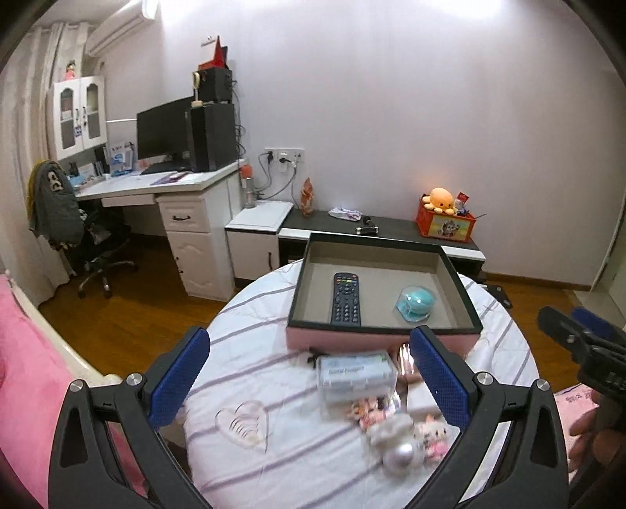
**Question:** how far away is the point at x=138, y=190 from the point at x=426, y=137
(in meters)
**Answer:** About 1.659 meters.

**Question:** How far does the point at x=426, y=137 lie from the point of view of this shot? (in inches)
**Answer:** About 46.0 inches.

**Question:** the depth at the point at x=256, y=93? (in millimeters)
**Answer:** About 1184 millimeters.

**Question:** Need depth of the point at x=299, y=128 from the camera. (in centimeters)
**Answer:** About 127.7 centimeters.

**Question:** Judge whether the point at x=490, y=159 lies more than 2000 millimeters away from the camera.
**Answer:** No.

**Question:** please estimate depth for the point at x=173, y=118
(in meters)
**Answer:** About 1.162 meters.

